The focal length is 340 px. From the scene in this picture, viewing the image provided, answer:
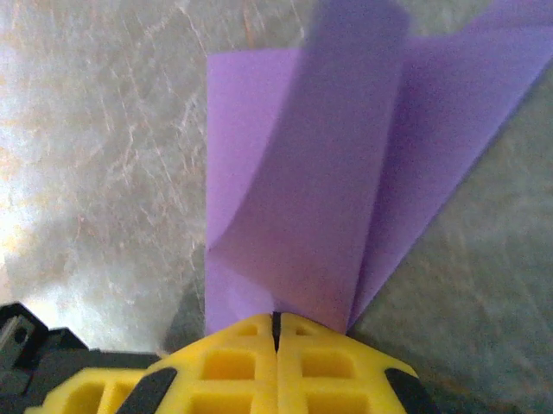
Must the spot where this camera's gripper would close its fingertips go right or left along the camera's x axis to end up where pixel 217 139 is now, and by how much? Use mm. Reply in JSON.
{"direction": "left", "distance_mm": 19}

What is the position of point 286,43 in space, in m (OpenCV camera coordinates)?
(0.002, -0.038, 0.079)

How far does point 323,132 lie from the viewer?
74mm

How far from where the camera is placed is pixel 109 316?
0.674ft

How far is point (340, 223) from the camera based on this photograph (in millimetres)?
75

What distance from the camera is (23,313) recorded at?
0.447ft

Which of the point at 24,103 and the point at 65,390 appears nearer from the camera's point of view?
the point at 65,390

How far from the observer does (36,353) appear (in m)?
0.137

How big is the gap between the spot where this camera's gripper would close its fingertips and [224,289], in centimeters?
2.8

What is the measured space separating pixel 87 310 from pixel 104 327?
0.034m

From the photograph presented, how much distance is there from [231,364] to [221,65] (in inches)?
3.06

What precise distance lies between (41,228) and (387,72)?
0.337 meters

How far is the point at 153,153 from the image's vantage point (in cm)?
13.2

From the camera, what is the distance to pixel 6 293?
581 mm

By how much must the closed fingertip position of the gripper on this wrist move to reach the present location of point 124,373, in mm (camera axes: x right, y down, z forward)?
(-52, 22, 19)

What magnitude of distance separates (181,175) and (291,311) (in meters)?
0.062

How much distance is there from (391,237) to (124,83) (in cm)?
12.7

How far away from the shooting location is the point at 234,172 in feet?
0.322

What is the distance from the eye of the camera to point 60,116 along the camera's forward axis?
209mm

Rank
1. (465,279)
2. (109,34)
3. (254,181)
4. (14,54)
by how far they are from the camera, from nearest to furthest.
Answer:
(465,279)
(254,181)
(109,34)
(14,54)

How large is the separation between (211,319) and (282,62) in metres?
0.090

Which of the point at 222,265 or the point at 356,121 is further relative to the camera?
the point at 222,265

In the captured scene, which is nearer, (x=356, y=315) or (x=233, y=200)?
(x=356, y=315)

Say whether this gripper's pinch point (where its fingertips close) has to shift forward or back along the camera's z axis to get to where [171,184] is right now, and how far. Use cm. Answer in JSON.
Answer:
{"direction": "forward", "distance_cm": 3.3}

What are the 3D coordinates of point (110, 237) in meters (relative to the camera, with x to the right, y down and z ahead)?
(-0.092, 0.018, 0.182)

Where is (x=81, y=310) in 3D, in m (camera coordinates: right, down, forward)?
(-0.148, 0.079, 0.250)

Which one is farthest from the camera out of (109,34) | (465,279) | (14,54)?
(14,54)
